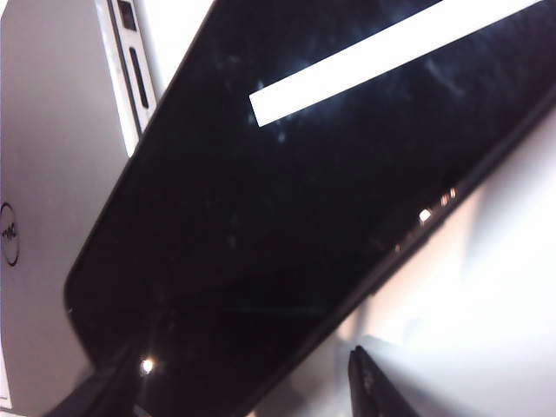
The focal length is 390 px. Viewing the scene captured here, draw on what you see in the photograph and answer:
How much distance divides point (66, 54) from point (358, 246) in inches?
6.25

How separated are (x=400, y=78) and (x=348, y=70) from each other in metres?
0.012

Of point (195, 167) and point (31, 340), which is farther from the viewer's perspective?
point (31, 340)

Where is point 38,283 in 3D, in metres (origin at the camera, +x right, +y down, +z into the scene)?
(-0.135, 0.042, 0.219)

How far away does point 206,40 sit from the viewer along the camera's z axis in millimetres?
107

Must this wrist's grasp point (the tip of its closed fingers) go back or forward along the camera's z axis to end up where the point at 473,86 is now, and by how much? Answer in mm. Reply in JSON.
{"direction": "back", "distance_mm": 21}

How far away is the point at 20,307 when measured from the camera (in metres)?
0.245

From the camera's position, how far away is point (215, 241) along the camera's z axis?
0.109 m

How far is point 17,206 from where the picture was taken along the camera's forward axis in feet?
0.761

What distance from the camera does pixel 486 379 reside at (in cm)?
8.7

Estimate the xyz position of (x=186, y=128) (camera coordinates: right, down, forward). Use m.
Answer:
(-0.028, -0.023, 0.113)

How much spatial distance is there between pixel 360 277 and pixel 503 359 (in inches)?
1.34

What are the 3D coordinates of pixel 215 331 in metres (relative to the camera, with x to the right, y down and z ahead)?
(-0.019, 0.034, 0.110)

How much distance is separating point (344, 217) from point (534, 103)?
4.2cm

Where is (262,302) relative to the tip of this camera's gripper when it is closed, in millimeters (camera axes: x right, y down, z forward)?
(4, -13, 6)

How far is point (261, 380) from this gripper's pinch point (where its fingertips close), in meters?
0.011

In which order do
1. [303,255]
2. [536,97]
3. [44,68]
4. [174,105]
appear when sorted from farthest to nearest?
[44,68]
[174,105]
[303,255]
[536,97]

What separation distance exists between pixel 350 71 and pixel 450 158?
0.094ft

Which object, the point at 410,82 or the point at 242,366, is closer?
the point at 410,82

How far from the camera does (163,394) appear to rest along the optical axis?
0.121m

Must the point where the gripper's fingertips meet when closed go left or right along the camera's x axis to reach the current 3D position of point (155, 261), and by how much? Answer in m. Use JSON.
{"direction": "left", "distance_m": 0.030}

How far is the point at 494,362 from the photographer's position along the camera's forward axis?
0.281ft

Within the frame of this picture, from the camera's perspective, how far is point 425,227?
0.081 m

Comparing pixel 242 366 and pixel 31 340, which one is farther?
pixel 31 340

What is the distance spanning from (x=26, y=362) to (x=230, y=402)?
0.676 feet

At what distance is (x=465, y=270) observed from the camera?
88mm

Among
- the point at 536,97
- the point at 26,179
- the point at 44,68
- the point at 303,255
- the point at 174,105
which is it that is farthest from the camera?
the point at 26,179
